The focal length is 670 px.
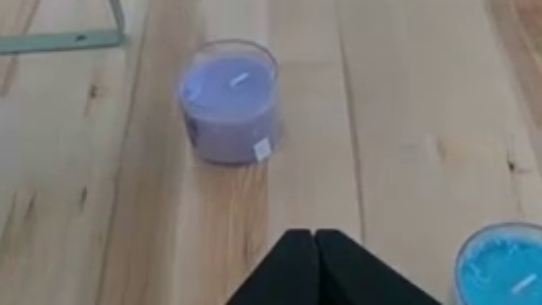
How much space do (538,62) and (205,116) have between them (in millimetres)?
203

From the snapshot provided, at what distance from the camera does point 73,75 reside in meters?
0.421

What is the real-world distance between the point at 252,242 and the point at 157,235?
4.8 centimetres

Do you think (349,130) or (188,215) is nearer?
(188,215)

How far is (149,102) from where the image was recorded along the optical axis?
400mm

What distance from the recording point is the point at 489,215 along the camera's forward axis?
13.03 inches

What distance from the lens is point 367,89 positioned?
0.393m

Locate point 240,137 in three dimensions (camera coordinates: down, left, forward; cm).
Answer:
(-0.8, 1.6, 34.5)

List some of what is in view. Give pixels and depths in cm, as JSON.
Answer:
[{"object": "lilac holder", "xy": [225, 99], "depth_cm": 34.4}]

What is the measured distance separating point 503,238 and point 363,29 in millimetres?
194

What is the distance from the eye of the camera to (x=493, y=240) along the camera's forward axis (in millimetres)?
274

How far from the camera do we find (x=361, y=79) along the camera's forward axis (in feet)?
1.308

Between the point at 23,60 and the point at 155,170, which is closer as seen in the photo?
the point at 155,170

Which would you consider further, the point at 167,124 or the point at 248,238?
the point at 167,124

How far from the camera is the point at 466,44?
0.413 m

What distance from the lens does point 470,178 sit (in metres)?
0.346

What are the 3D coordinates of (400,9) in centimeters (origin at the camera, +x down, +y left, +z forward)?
(-9.4, -8.5, 44.0)

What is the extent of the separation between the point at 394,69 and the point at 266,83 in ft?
0.312
